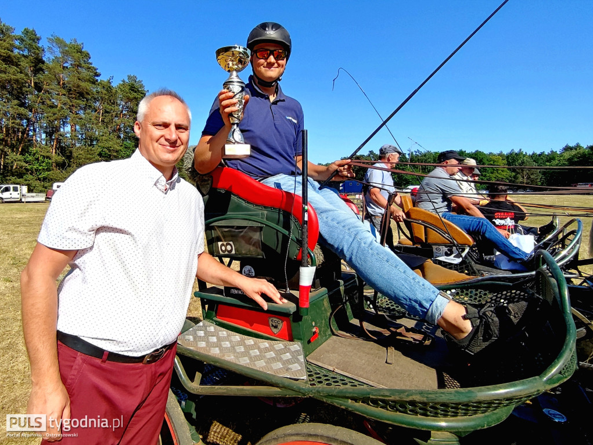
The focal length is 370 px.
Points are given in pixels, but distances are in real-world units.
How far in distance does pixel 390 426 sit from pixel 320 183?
190 centimetres

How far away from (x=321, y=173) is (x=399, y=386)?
5.81ft

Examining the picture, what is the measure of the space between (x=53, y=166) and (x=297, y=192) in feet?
161

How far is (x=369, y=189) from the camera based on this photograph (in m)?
6.12

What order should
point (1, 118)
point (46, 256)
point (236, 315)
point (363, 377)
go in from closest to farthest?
1. point (46, 256)
2. point (363, 377)
3. point (236, 315)
4. point (1, 118)

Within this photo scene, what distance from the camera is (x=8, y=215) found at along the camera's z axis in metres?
20.4

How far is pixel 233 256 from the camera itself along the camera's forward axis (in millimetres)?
2569

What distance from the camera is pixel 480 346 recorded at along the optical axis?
79.6 inches

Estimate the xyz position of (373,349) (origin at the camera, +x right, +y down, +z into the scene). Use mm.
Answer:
(510, 844, 2449)

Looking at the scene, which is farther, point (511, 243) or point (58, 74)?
point (58, 74)

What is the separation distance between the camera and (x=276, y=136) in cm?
273

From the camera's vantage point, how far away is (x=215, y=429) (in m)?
2.95

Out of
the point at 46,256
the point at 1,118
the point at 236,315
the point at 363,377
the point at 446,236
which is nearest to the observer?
the point at 46,256

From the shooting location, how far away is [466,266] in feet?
15.1

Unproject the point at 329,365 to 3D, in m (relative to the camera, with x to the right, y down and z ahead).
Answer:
(0.20, 0.86, 2.20)

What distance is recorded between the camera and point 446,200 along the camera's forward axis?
19.2ft

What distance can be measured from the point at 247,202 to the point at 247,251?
13.1 inches

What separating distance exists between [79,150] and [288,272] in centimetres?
4677

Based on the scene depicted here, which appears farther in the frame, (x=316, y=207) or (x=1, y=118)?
(x=1, y=118)

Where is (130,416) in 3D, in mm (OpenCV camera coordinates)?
(-743, 872, 1653)

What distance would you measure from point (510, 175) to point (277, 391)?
759 inches

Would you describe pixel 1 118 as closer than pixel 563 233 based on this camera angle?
No

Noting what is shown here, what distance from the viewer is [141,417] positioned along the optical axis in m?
1.72
